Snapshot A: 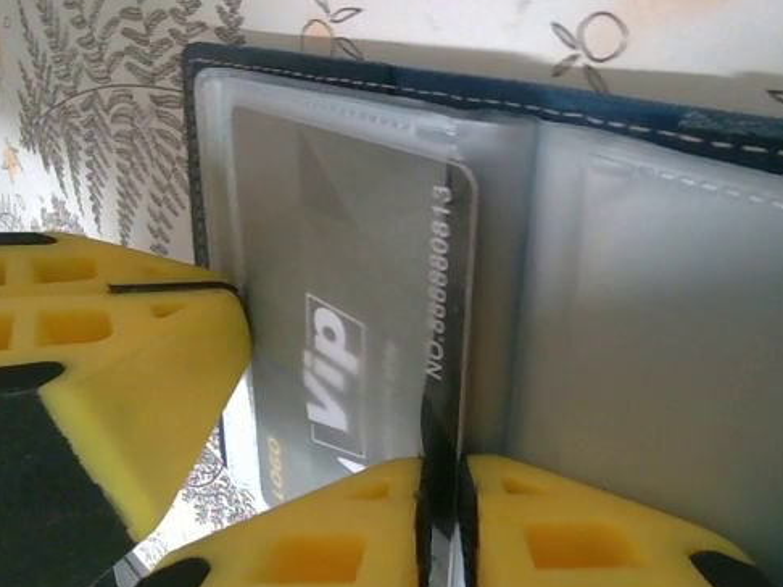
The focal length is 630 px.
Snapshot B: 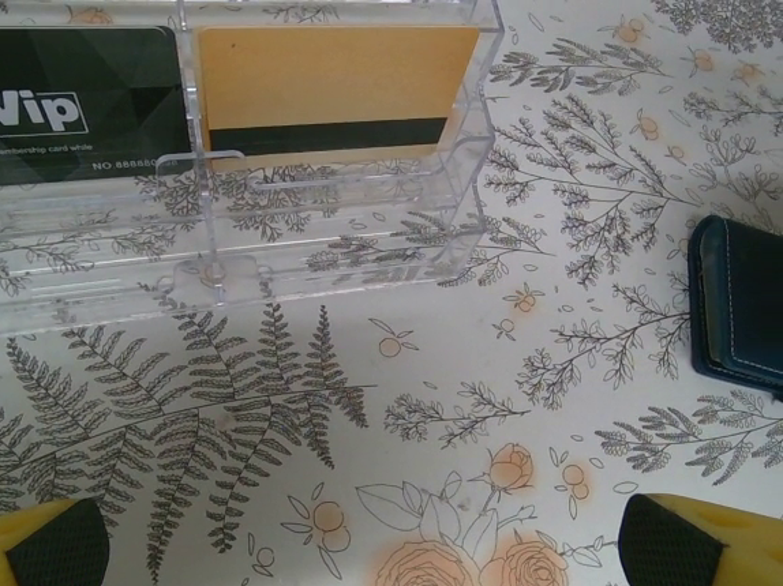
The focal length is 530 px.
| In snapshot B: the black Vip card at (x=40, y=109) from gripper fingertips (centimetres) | 14.7 |
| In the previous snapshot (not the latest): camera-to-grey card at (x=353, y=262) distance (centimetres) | 9.7 |
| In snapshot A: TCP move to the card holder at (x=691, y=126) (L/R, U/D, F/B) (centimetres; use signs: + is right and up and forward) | 2.6, 5.5, -0.4 |
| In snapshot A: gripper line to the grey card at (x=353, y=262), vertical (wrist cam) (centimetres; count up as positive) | 2.8 |
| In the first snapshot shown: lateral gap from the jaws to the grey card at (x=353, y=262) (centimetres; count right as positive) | -1.4 |
